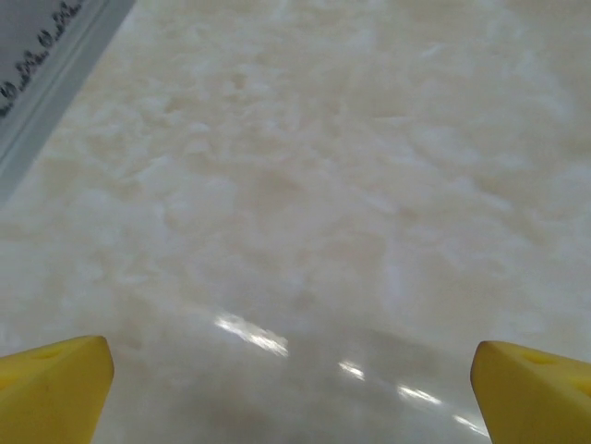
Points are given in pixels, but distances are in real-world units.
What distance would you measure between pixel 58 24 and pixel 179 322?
30.7 cm

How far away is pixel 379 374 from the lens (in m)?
0.189

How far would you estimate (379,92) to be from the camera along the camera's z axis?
24.4cm

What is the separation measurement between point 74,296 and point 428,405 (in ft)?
0.674

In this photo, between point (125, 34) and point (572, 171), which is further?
point (125, 34)

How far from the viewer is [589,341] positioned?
18.7cm

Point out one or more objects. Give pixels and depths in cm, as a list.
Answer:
- pale marbled table (305,166): 22.9 cm

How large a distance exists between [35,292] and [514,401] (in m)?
0.242

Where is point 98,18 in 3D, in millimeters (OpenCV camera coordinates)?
(-164, -177, 308)

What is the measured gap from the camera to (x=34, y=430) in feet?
0.224

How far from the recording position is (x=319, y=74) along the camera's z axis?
25.1 centimetres

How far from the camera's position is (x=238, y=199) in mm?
225

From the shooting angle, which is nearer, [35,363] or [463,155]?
[35,363]

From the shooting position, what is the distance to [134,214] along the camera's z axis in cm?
22.6

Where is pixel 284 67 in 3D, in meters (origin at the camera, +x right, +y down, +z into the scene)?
(-0.003, -0.110, 0.255)

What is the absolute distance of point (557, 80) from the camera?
0.782ft

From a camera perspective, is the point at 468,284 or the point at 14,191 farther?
the point at 14,191

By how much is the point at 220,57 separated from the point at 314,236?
0.494 feet
